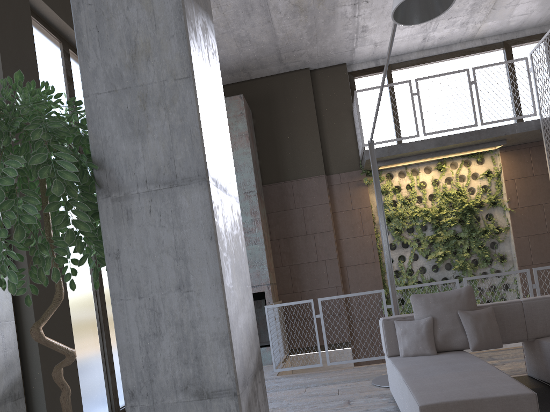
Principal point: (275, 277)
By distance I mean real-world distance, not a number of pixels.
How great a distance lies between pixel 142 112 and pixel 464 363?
293 cm

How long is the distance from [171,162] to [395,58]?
8.25 meters

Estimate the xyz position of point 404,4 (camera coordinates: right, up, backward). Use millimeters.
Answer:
(898, 1892, -3262)

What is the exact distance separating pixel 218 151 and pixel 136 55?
43cm

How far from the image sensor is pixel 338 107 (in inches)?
338

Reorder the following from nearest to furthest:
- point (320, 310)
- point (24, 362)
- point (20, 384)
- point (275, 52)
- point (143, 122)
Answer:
point (143, 122) → point (20, 384) → point (24, 362) → point (320, 310) → point (275, 52)

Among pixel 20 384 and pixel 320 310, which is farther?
pixel 320 310

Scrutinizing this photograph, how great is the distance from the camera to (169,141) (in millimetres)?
1608

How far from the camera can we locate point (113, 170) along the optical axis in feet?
5.36

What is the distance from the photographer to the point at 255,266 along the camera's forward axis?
782 centimetres

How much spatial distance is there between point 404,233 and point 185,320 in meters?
7.48

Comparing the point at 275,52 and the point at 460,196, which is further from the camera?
the point at 460,196

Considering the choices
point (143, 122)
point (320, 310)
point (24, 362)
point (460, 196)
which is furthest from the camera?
point (460, 196)

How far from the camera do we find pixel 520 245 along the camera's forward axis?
26.6ft

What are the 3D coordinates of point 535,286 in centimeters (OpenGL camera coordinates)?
(339, -12, -614)

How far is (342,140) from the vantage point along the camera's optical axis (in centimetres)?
858

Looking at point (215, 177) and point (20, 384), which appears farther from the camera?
point (20, 384)

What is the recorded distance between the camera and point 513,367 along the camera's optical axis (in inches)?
201

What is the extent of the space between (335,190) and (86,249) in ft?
22.2

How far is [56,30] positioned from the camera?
16.4 ft

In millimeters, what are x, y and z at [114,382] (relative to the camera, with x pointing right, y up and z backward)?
(-1727, -1136, -5072)

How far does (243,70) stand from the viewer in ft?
27.2

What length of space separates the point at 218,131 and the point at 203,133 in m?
0.27
